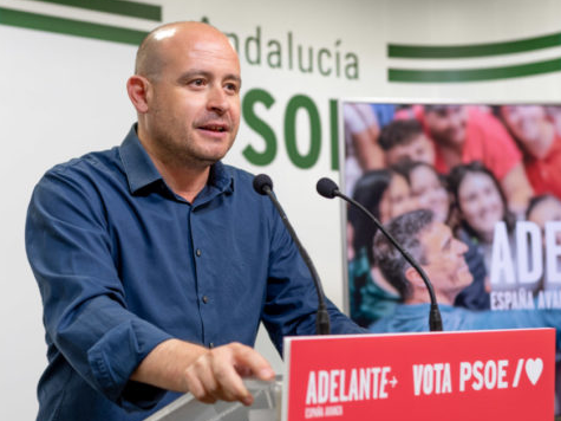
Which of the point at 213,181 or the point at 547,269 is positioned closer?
the point at 213,181

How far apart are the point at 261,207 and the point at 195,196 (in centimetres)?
19

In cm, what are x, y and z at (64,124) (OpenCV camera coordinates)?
(-85, -34, 321)

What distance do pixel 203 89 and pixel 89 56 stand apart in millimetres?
1521

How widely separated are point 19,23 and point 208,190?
60.0 inches

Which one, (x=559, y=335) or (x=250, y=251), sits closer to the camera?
(x=250, y=251)

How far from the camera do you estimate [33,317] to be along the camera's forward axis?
309cm

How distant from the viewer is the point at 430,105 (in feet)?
9.92

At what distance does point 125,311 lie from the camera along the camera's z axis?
4.32 feet

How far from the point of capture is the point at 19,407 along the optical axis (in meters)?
3.04

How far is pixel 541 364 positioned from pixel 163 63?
1186 mm

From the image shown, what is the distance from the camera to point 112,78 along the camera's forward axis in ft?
11.0

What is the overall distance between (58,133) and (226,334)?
161 cm

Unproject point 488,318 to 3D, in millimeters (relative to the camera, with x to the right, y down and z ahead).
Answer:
(745, 387, 2930)

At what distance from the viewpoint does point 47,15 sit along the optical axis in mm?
3189

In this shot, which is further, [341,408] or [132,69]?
[132,69]

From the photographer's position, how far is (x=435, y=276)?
2924 millimetres

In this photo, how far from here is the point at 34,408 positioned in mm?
3079

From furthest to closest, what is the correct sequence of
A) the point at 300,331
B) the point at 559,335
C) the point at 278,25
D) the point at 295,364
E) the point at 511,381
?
1. the point at 278,25
2. the point at 559,335
3. the point at 300,331
4. the point at 511,381
5. the point at 295,364

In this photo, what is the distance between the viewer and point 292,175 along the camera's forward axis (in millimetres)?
3722

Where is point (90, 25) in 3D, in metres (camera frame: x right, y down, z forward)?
(-0.77, -0.75, 3.31)

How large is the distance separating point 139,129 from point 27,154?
3.91 feet

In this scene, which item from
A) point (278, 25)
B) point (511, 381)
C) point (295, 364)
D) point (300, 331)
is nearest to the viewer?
point (295, 364)
